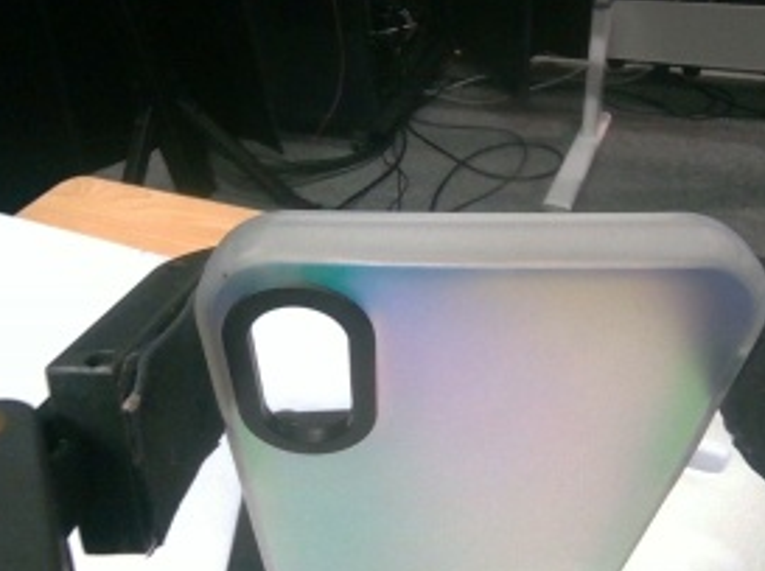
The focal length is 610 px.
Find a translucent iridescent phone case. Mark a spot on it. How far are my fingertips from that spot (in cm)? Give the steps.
Where the fingertips would meet: pixel (452, 296), depth ≈ 11.2 cm
Translucent iridescent phone case: pixel (553, 328), depth ≈ 6.7 cm
Ahead = object depth - fingertip depth = 6.7 - 11.2 = -4.5 cm
Right of the fingertips ≈ 0.7 cm
Down from the fingertips ≈ 0.0 cm
Distance = sqrt(ahead^2 + right^2 + down^2) = sqrt((-4.5)^2 + 0.7^2 + 0.0^2) = 4.6 cm
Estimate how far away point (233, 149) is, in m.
1.54
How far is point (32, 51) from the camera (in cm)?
124.4
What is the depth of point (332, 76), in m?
1.55
